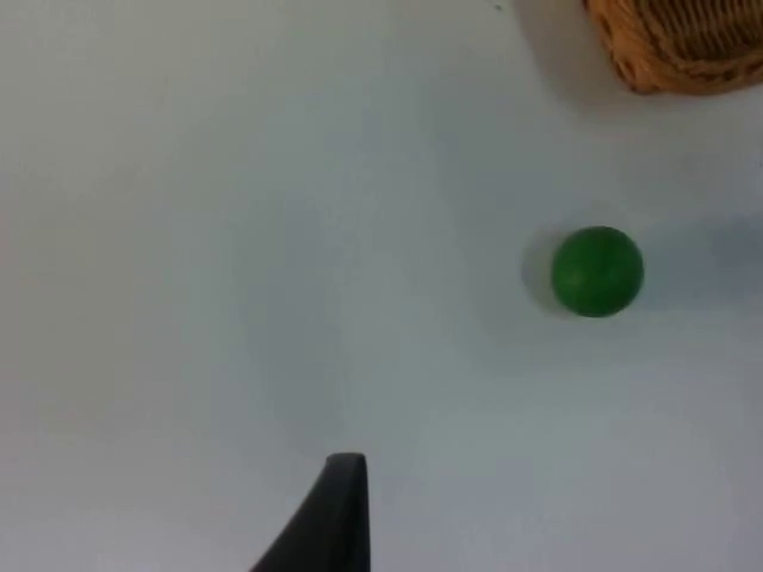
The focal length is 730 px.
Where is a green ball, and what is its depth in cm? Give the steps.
Location: (597, 271)
Edge pixels: (551, 272), (644, 272)
Apparent span = 644 - 551 = 93 px
Actual span ≈ 4.3 cm
Depth = focal length · actual span / apparent span = 730 · 4.3 / 93 = 33.8 cm
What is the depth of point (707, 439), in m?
0.369
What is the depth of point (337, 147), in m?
0.380
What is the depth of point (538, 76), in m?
0.400
